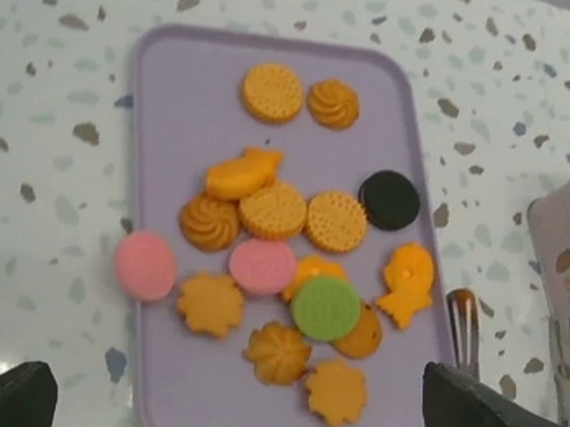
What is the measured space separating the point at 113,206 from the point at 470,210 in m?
0.278

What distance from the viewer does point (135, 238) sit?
39.3 centimetres

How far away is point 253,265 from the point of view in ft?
1.374

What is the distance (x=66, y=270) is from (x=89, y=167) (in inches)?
2.89

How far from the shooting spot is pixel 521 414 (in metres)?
0.104

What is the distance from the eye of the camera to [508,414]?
0.103 metres

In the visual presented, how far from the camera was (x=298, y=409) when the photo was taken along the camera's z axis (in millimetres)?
405

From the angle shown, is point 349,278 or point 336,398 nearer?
point 336,398

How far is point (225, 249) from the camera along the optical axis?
43.0 centimetres

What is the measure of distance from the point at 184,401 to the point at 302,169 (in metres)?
0.189

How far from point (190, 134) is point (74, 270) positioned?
0.128 m

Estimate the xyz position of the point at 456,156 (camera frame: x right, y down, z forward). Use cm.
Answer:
(14.0, -4.6, 53.2)

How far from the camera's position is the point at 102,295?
396 millimetres

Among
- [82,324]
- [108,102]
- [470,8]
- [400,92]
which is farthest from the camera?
[470,8]

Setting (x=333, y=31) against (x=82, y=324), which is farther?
(x=333, y=31)

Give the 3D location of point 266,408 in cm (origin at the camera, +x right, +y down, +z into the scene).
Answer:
(-1.2, 12.4, 39.9)

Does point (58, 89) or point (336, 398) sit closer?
point (336, 398)

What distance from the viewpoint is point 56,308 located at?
1.259ft

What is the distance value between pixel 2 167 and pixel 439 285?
31.1cm

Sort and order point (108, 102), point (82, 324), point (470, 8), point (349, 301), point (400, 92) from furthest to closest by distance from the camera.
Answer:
point (470, 8), point (400, 92), point (108, 102), point (349, 301), point (82, 324)

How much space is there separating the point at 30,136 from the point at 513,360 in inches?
14.96

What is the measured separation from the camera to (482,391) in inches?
4.54

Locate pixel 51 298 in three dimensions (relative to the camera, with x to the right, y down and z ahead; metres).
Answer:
(-0.143, 0.052, 0.385)
